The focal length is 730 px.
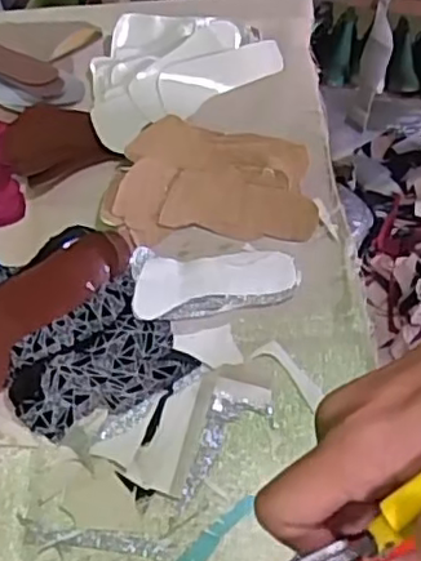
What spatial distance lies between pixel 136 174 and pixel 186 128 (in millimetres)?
79

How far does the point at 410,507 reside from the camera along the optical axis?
24.2 centimetres

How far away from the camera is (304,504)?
26.7cm

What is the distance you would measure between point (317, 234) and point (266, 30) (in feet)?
1.13

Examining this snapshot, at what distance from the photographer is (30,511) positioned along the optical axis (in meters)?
0.66

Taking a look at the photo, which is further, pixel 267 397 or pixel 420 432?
pixel 267 397

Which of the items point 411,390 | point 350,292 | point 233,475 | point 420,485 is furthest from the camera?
point 350,292

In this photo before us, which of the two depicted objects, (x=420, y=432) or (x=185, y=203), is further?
(x=185, y=203)

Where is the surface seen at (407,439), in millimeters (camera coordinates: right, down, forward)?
(68, 54, 260)

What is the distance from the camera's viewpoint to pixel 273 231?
797mm

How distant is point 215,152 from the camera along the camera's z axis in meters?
0.81

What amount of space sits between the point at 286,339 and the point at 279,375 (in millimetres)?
43

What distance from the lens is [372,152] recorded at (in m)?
1.78

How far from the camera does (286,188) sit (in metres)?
0.79

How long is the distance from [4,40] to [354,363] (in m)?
0.58

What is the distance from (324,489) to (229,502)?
41.7 centimetres

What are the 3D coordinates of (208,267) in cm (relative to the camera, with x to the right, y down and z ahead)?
(-0.2, -1.5, 76.5)

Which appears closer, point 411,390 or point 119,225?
point 411,390

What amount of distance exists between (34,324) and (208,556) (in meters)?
0.26

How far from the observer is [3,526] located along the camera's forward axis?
0.66 meters

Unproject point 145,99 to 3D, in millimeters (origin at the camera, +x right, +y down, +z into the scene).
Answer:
(-79, -219, 867)

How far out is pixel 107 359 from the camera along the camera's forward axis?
0.71 meters

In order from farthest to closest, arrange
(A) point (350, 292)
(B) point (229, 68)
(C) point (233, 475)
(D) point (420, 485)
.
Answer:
(B) point (229, 68)
(A) point (350, 292)
(C) point (233, 475)
(D) point (420, 485)
